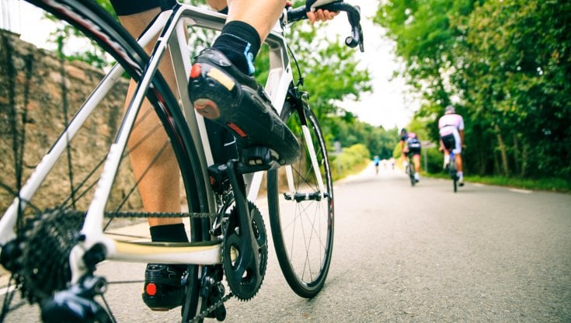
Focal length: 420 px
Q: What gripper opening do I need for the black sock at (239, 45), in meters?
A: 0.075 m.
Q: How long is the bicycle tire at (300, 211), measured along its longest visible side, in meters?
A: 0.668 m.
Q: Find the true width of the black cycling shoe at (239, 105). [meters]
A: 0.097 m.
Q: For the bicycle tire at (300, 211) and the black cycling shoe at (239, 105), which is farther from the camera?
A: The bicycle tire.
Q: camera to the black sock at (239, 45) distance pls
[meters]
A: 0.779 m.
